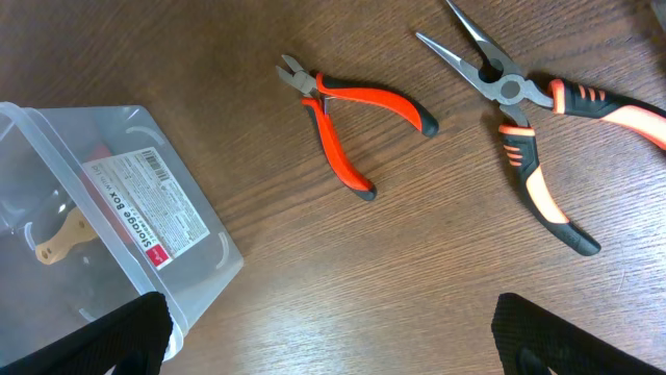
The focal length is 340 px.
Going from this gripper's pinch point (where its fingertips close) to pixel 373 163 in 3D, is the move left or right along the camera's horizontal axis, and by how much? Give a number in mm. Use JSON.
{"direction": "right", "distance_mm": 30}

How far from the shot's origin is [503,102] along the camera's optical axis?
0.19 m

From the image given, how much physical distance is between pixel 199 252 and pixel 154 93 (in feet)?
0.45

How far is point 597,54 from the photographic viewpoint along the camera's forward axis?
177 mm

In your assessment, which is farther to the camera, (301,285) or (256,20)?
(301,285)

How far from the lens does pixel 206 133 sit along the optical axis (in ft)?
0.90

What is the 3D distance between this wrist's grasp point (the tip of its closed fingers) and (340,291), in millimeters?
195

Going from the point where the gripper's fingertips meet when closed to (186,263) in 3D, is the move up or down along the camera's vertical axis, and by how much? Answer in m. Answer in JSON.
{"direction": "down", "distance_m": 0.021}

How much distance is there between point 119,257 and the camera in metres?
0.21

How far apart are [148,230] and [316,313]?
15.6 centimetres

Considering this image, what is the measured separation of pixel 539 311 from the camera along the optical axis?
0.08 m

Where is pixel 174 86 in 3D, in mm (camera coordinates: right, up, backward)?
(-125, 80, -271)

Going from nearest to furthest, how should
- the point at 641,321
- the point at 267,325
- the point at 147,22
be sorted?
the point at 641,321 < the point at 147,22 < the point at 267,325

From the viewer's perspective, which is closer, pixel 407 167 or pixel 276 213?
pixel 407 167

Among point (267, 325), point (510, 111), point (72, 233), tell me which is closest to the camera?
point (510, 111)

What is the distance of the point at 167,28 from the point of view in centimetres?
25.6

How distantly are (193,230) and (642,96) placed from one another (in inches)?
11.70

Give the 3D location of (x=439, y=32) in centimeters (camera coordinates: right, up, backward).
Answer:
(6.5, 9.0, -19.8)

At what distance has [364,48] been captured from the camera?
0.702ft

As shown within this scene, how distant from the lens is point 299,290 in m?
0.30

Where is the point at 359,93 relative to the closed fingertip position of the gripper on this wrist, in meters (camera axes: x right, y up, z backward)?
(0.019, 0.093, -0.118)

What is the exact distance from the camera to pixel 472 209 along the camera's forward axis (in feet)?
0.74

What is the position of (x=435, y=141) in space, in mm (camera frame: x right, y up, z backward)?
(68, 29, -218)

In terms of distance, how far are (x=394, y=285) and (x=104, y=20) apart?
1.038 feet

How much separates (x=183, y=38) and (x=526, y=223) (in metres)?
0.28

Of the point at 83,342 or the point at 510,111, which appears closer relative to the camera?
the point at 83,342

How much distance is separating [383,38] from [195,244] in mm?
200
